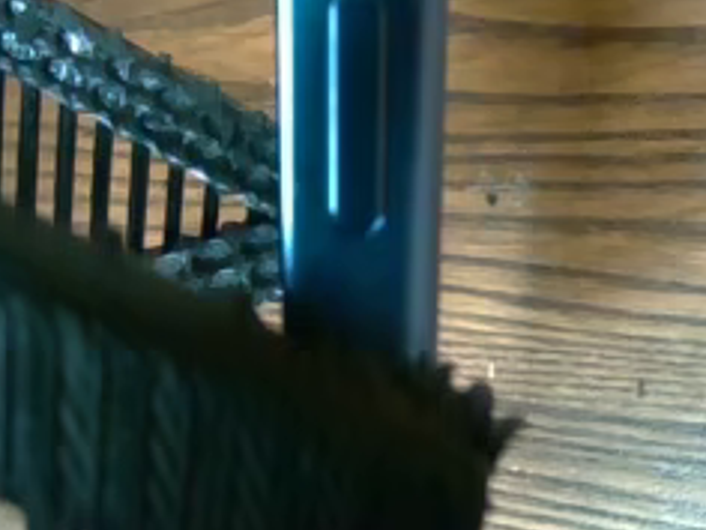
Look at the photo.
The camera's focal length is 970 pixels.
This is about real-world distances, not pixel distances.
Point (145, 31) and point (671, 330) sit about 4.8 inches from each other.
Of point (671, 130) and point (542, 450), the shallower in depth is point (671, 130).
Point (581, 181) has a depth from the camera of 6.5 inches.
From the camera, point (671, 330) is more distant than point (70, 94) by 1.7 inches.
